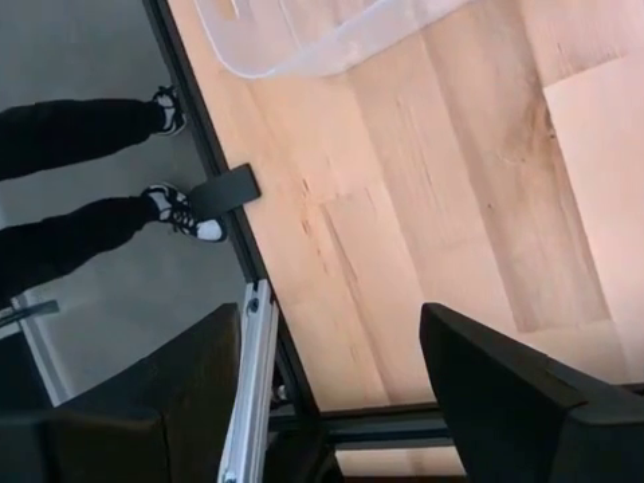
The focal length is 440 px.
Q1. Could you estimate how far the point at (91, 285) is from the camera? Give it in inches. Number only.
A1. 61.7

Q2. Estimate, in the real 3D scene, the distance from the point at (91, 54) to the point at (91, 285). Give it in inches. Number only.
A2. 31.8

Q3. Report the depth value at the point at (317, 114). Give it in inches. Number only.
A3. 10.7

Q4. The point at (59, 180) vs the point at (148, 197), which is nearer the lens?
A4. point at (148, 197)

